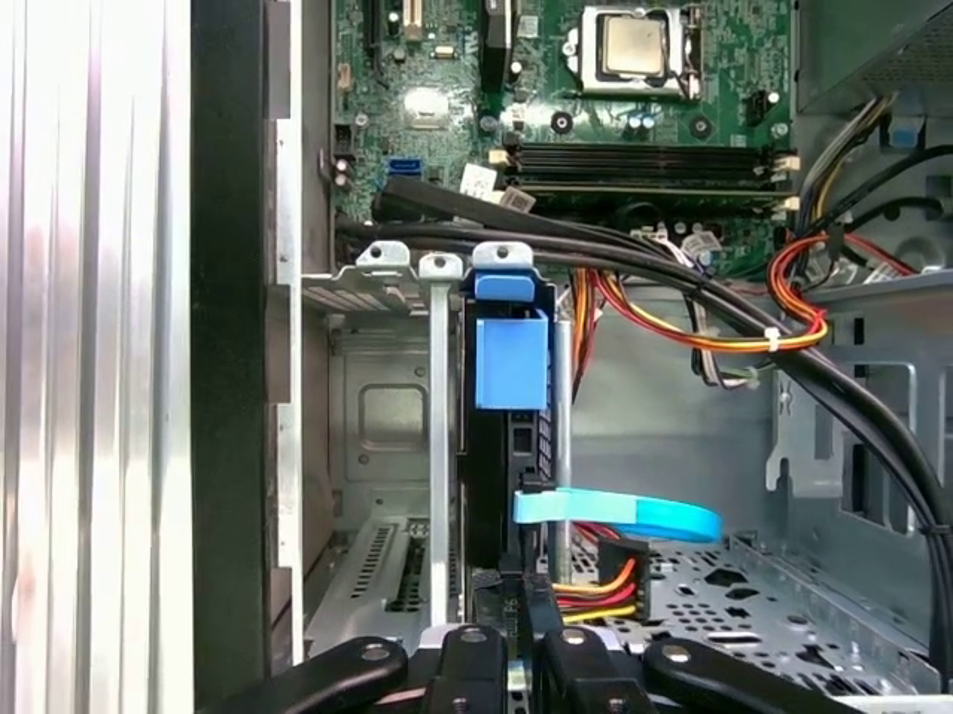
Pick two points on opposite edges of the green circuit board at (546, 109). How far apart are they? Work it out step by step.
Real span ≈ 24.5 cm
Edges: (335, 109), (789, 109)
Span in pixels = 789 − 335 = 454 px
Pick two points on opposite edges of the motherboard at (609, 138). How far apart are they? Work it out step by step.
Real span ≈ 24.2 cm
Edges: (335, 138), (789, 138)
Span in pixels = 789 − 335 = 454 px
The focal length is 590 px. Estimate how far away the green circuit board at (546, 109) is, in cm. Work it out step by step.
Depth = focal length × real span ÷ span in pixels = 590 × 24.5 ÷ 454 = 31.8 cm
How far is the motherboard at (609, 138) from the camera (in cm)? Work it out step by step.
Depth = focal length × real span ÷ span in pixels = 590 × 24.2 ÷ 454 = 31.4 cm
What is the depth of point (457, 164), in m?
0.31
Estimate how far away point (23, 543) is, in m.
0.32
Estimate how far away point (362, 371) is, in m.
0.32
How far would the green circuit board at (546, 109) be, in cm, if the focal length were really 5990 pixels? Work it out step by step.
Depth = focal length × real span ÷ span in pixels = 5990 × 24.5 ÷ 454 = 323.2 cm
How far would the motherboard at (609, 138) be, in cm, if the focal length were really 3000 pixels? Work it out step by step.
Depth = focal length × real span ÷ span in pixels = 3000 × 24.2 ÷ 454 = 159.9 cm
